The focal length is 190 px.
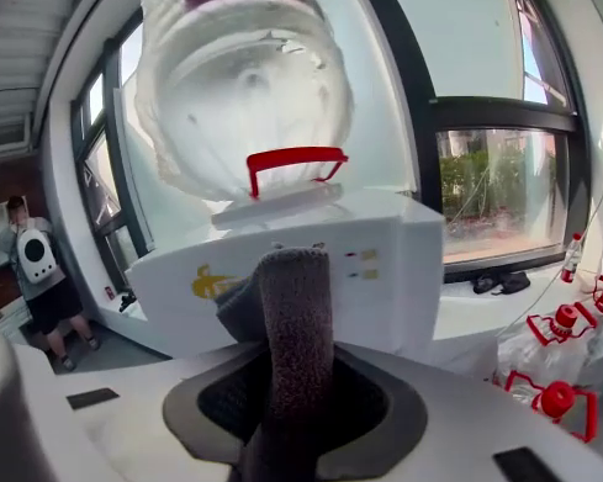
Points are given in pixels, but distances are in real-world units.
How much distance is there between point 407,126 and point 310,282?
72.0cm

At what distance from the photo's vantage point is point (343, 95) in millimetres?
171

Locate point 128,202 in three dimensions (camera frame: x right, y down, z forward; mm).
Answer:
(-1220, -290, 1030)

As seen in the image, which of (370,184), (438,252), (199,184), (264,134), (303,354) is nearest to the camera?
(303,354)

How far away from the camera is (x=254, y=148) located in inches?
6.22

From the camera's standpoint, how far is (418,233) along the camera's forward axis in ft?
0.32

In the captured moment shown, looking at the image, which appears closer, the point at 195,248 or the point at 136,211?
the point at 195,248

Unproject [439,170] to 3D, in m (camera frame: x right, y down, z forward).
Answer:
(0.469, -0.244, 0.538)

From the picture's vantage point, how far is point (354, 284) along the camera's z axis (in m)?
0.11

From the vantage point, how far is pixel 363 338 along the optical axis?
126 millimetres

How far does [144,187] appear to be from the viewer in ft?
3.37

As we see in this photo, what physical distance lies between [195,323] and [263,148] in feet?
0.59

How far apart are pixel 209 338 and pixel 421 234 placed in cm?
20.2

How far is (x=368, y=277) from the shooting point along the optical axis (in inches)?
4.39

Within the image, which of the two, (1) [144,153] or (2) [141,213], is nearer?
(1) [144,153]

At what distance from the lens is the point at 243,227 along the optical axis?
0.467 ft

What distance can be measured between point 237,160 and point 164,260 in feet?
0.37

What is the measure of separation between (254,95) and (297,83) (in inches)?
1.54

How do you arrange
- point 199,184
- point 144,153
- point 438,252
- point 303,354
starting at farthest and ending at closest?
point 144,153 → point 199,184 → point 438,252 → point 303,354

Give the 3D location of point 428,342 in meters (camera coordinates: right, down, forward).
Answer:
(0.101, 0.078, 0.119)

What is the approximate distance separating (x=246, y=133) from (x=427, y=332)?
220 mm

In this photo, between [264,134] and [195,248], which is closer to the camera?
[195,248]

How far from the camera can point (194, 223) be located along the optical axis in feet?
3.26
